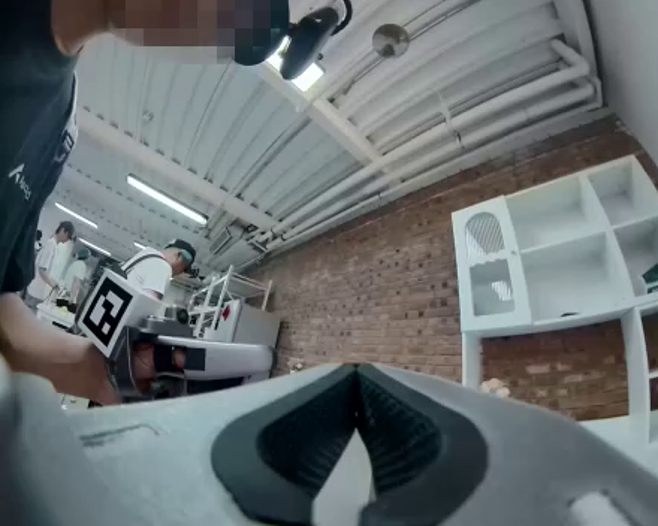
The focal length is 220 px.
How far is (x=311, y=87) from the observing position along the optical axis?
1.428m

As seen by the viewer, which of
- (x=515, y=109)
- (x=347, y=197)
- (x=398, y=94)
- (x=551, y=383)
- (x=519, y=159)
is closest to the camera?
(x=551, y=383)

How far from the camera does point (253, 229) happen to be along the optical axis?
12.366 ft

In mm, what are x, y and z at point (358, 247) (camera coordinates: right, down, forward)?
(299, -162, 2304)

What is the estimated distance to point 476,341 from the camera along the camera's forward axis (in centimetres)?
103.2

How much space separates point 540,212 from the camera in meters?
0.946

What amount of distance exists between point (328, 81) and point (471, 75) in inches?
44.15

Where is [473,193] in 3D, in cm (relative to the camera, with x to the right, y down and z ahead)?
(110.7, -53.0, 147.1)

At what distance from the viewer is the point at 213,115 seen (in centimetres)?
197.9

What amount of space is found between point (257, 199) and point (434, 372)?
10.014 feet

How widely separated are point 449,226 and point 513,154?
792 millimetres

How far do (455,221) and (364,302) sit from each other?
1.064m

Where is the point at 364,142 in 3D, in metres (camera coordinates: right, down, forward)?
(0.308, -1.120, 1.903)

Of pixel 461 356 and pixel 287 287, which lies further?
pixel 287 287

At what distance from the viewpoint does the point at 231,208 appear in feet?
10.177

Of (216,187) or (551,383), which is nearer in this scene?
(551,383)

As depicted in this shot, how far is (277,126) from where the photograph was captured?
2019 millimetres

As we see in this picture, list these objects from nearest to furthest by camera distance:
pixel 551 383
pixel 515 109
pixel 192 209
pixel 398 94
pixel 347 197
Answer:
pixel 551 383 < pixel 515 109 < pixel 398 94 < pixel 347 197 < pixel 192 209

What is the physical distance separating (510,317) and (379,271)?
123.2 cm

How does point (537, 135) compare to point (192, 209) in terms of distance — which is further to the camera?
point (192, 209)

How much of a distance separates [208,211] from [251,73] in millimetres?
2635

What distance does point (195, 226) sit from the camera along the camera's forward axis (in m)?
4.246

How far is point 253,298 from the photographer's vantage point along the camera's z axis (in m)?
3.748
